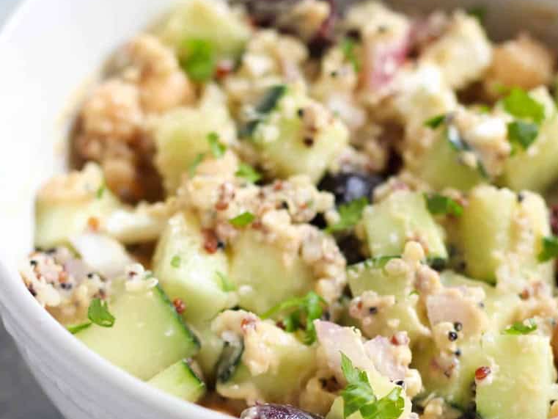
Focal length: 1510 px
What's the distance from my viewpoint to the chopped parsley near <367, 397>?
225 mm
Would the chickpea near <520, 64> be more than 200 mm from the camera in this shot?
yes
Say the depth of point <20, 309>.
222 mm
